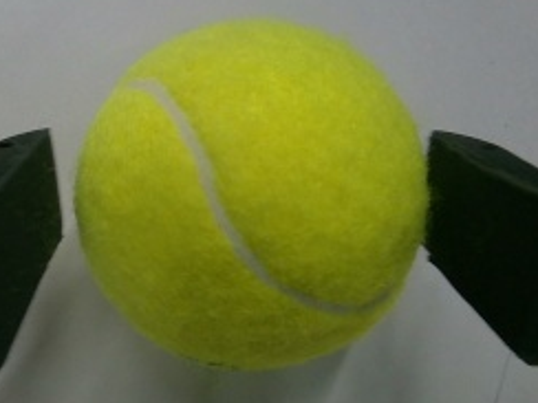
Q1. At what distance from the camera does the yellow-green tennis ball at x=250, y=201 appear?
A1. 6.4 centimeters

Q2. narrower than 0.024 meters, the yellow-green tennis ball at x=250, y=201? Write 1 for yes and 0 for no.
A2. 0

